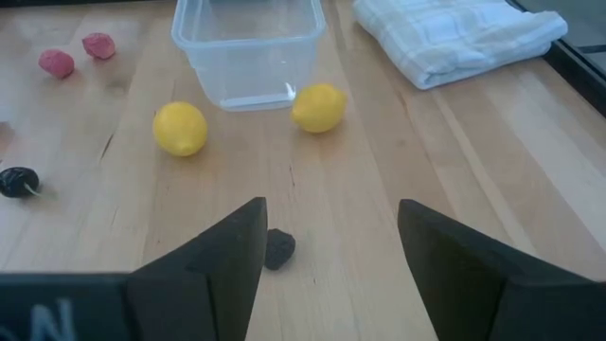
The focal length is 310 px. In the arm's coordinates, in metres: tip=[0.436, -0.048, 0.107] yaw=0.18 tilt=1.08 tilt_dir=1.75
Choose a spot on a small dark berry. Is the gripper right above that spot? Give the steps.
Small dark berry: pixel (280, 241)
Going straight down, the gripper lands at: (321, 318)
Gap right in the picture: about -0.026 m
Gap up in the picture: about 0.045 m
Picture right, in the arm's axes = (cos(yaw), sin(yaw)) = (cos(0.18), sin(0.18)) = (0.984, 0.179)
Picture up, in the arm's axes = (-sin(yaw), cos(yaw)) = (-0.179, 0.984)
Move = gap right * picture right + gap up * picture up = -0.026 * (0.984, 0.179) + 0.045 * (-0.179, 0.984) = (-0.034, 0.040) m
Goal = tip + move = (0.436, -0.048) + (-0.034, 0.040) = (0.402, -0.008) m
Distance to move = sqrt((-0.034)^2 + 0.040^2) = 0.052 m
Lined up (within 0.02 m)? 0.052 >= 0.02, so no
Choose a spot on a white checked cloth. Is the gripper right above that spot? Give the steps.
White checked cloth: pixel (449, 39)
Going straight down, the gripper lands at: (321, 318)
Gap right in the picture: about 0.140 m
Gap up in the picture: about 0.258 m
Picture right, in the arm's axes = (cos(yaw), sin(yaw)) = (cos(0.18), sin(0.18)) = (0.984, 0.179)
Picture up, in the arm's axes = (-sin(yaw), cos(yaw)) = (-0.179, 0.984)
Move = gap right * picture right + gap up * picture up = 0.140 * (0.984, 0.179) + 0.258 * (-0.179, 0.984) = (0.092, 0.279) m
Goal = tip + move = (0.436, -0.048) + (0.092, 0.279) = (0.528, 0.231) m
Distance to move = sqrt(0.092^2 + 0.279^2) = 0.294 m
Lined up (within 0.02 m)? 0.294 >= 0.02, so no
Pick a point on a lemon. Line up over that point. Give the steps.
Lemon: pixel (180, 122)
Going straight down, the gripper lands at: (321, 318)
Gap right in the picture: about -0.112 m
Gap up in the picture: about 0.135 m
Picture right, in the arm's axes = (cos(yaw), sin(yaw)) = (cos(0.18), sin(0.18)) = (0.984, 0.179)
Picture up, in the arm's axes = (-sin(yaw), cos(yaw)) = (-0.179, 0.984)
Move = gap right * picture right + gap up * picture up = -0.112 * (0.984, 0.179) + 0.135 * (-0.179, 0.984) = (-0.134, 0.113) m
Goal = tip + move = (0.436, -0.048) + (-0.134, 0.113) = (0.302, 0.065) m
Distance to move = sqrt((-0.134)^2 + 0.113^2) = 0.175 m
Lined up to begin with (within 0.02 m)? 0.175 >= 0.02, so no
